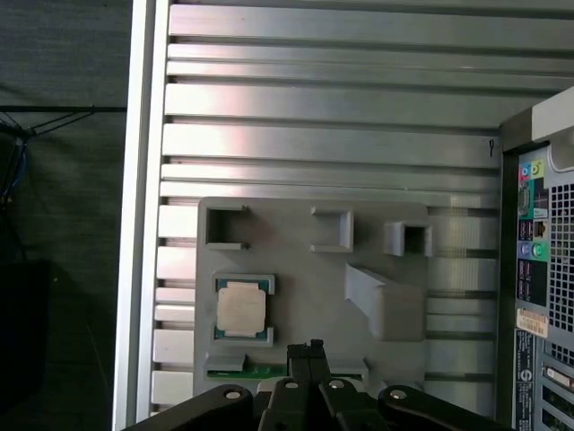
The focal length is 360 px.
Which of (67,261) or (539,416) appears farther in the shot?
(67,261)

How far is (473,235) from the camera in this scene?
34.3 cm

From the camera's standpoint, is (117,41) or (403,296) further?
(117,41)

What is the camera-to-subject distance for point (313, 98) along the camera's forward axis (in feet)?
1.139

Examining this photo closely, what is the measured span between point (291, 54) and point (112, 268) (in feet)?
3.560

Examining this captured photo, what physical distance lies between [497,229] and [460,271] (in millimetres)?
54

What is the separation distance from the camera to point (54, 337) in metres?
1.185

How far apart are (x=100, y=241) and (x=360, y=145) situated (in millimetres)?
1116

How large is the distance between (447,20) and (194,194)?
30.3 cm

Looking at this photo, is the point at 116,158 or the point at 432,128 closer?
the point at 432,128

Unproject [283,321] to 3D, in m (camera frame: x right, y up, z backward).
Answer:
(-0.001, -0.095, -0.334)

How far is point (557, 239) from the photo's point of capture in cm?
27.8

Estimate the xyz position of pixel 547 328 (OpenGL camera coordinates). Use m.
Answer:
(0.212, -0.088, -0.284)

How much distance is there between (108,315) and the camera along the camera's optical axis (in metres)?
1.189

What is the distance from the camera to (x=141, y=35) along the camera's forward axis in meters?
0.348

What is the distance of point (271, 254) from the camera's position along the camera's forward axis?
33.6 cm

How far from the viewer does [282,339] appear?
33.4 centimetres

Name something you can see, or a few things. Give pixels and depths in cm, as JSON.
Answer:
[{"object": "pale square", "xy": [242, 310], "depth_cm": 31.9}]
